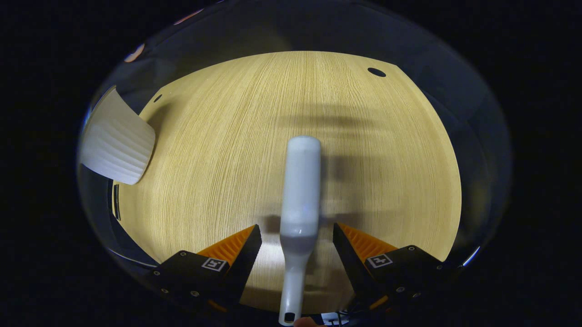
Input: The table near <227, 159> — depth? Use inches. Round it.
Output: 7 in
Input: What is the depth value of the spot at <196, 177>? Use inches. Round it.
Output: 7 in
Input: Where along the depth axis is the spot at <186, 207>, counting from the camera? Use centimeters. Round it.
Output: 17 cm
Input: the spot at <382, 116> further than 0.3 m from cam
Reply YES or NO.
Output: NO
